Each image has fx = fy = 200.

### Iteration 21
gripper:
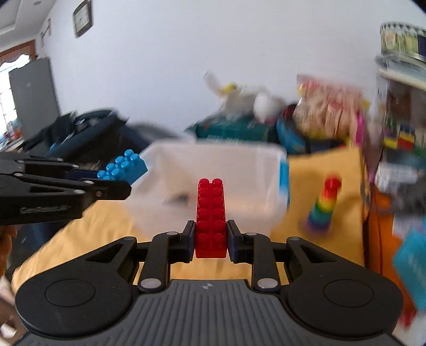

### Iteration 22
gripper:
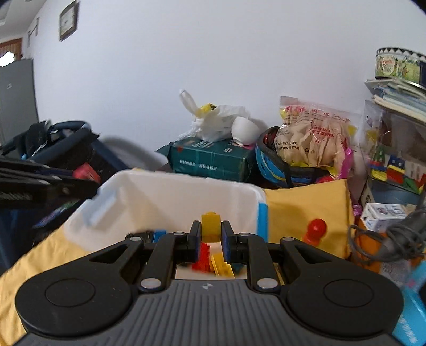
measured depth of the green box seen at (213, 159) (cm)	57
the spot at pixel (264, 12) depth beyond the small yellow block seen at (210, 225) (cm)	31
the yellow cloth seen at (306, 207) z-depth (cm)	37
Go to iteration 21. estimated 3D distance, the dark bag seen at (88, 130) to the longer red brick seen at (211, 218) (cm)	64
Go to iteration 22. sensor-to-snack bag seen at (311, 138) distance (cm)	44
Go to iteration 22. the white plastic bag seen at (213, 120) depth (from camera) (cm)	58
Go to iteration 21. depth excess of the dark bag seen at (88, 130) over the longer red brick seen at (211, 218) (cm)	44
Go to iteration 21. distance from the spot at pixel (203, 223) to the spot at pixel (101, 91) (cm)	141
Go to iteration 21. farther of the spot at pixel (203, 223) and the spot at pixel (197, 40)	spot at pixel (197, 40)
